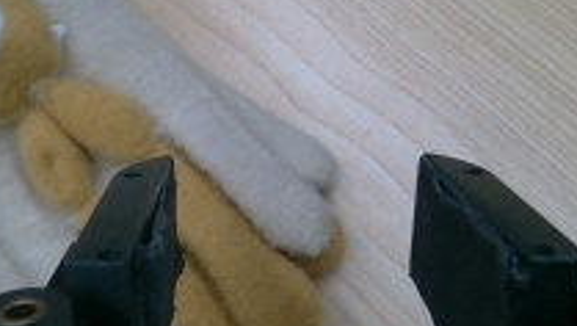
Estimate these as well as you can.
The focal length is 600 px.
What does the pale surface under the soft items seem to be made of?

Wood or wood-look laminate

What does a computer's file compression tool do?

Makes files take up less space

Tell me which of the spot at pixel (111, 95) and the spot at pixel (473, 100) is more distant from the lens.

the spot at pixel (473, 100)

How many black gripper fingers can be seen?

There are two black gripper fingers.

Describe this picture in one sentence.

Soft fuzzy brown and grey items that look like plush toys lie on a pale wood-grain surface, with two dark gripper fingers at the lower edge of the view.

